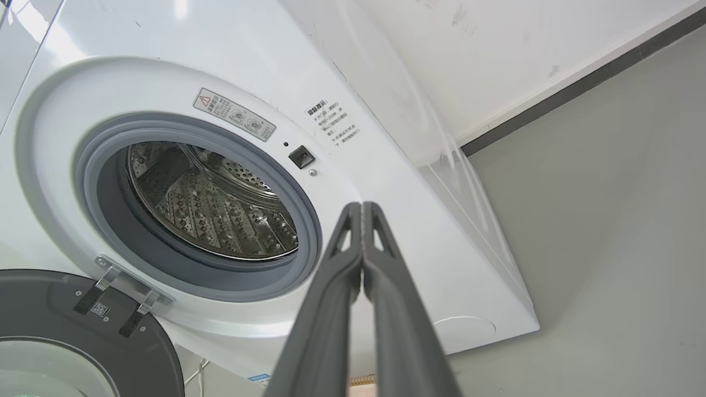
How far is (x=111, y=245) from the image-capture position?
0.476 metres

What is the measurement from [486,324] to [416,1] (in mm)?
732

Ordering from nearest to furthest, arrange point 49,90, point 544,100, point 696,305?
1. point 49,90
2. point 696,305
3. point 544,100

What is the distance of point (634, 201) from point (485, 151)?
0.435 meters

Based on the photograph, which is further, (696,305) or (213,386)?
(213,386)

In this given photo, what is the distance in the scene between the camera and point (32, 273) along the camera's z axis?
44.0 cm

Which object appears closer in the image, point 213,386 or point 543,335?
point 543,335

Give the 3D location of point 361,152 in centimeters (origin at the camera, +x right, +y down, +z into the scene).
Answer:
(0.9, -4.7, 31.3)

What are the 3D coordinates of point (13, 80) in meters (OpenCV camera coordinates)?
(-0.353, -0.123, 0.303)

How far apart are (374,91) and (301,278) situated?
0.985 ft

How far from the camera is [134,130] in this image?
1.125 ft

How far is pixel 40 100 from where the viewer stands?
0.323 m

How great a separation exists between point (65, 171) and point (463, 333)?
629 millimetres

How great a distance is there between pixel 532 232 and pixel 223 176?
793 millimetres

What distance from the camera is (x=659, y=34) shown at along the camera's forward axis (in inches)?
27.41

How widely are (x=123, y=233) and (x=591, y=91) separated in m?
1.106

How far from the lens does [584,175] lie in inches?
25.73

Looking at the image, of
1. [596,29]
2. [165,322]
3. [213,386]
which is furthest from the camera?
[213,386]

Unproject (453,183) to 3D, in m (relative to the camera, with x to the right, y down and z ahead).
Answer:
(0.153, -0.024, 0.469)

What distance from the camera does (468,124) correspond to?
3.004 ft

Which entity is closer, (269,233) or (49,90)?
(49,90)

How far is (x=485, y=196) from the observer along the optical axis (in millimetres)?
759

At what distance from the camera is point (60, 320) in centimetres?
44.2
